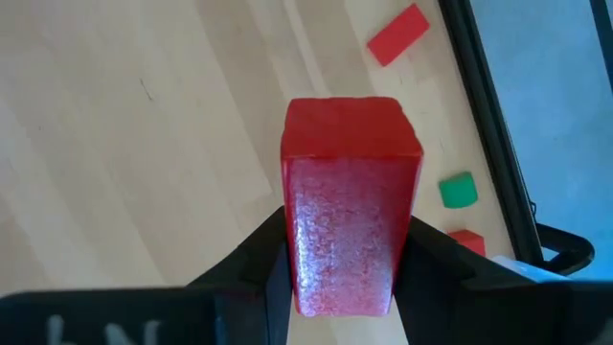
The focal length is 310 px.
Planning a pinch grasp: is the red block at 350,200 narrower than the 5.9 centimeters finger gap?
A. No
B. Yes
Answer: B
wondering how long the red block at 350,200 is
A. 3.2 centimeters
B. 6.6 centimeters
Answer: B
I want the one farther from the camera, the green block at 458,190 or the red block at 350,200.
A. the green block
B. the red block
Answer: A
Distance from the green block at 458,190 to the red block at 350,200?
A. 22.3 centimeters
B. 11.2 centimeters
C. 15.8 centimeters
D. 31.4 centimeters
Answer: D
